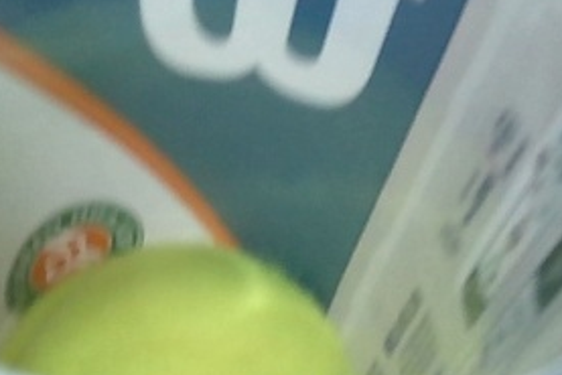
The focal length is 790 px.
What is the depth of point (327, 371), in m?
0.148
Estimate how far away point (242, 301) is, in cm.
15.0
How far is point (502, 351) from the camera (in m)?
0.108
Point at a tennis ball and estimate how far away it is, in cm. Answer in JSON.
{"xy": [201, 329], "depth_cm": 14.5}
